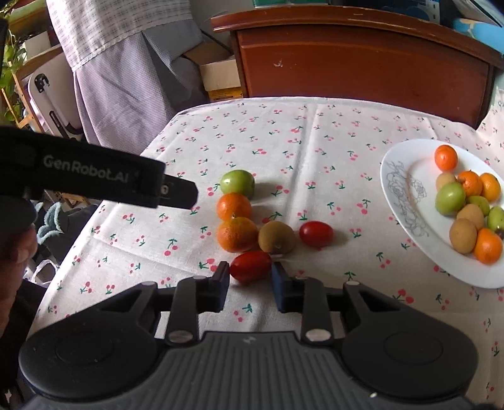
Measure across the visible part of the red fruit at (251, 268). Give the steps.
Physical size ≈ 2.1 cm
Edge pixels: (246, 251), (255, 281)
Apparent size = √((255 − 246)² + (281 − 251)²) = 31 px
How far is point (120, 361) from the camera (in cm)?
4.2
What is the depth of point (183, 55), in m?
0.468
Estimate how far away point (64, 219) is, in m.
0.555
